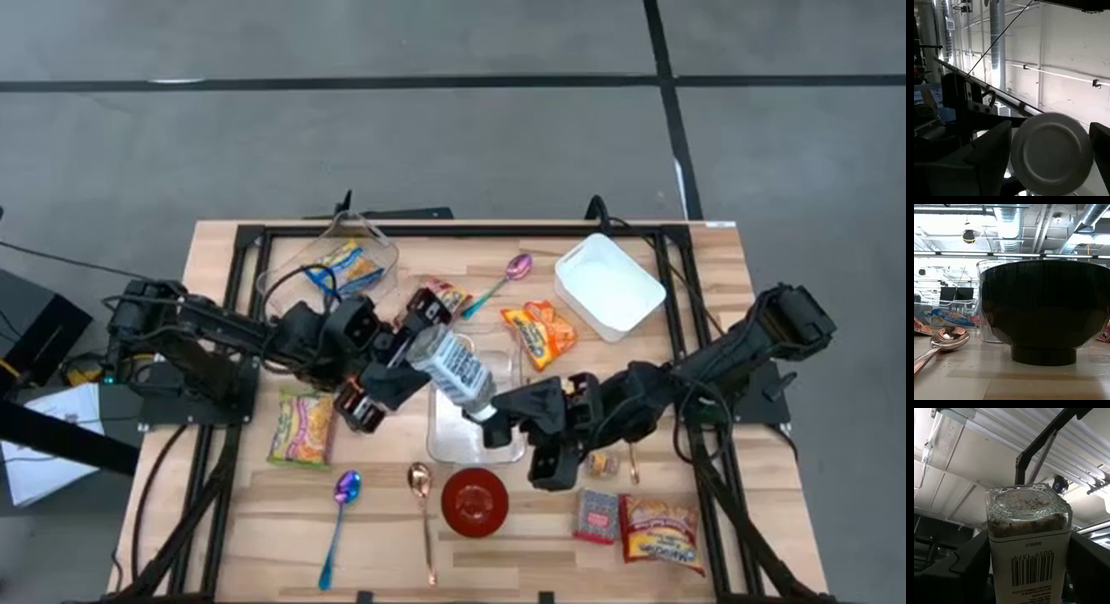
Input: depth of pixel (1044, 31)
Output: I'd say 8.7 feet.
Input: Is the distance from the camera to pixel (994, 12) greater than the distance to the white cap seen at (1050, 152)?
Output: yes
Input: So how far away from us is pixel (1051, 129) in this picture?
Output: It's roughly 0.3 feet from the lens.
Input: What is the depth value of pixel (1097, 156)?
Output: I'd say 0.3 feet.
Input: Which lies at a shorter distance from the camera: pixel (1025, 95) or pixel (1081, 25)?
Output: The nearer one is pixel (1081, 25).
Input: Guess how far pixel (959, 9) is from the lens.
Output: Maybe 15.0 feet.
